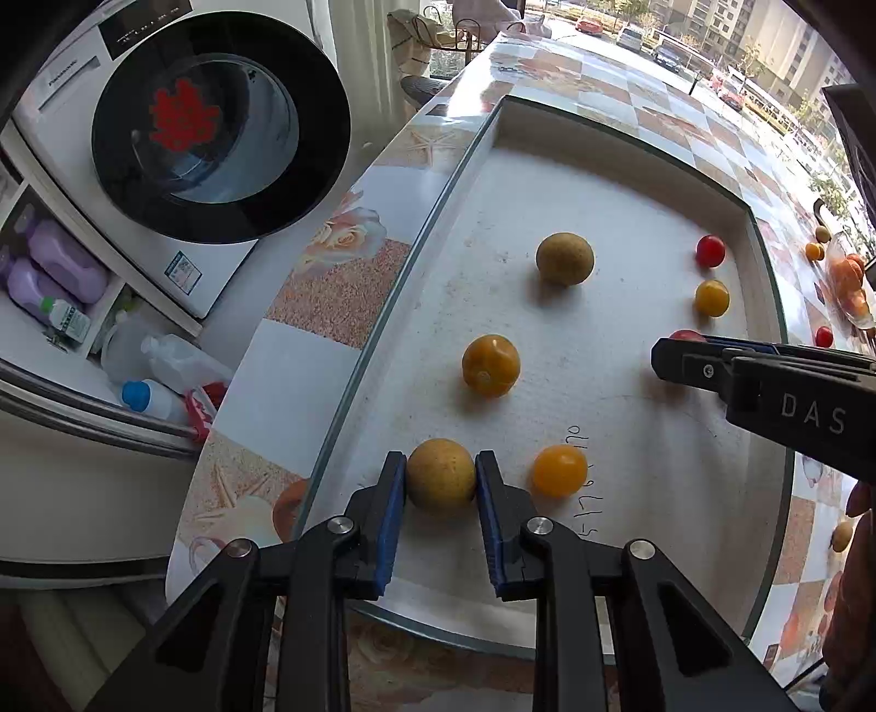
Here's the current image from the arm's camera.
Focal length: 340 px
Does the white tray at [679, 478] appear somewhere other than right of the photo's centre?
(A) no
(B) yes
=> A
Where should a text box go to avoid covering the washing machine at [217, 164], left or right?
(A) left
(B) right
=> B
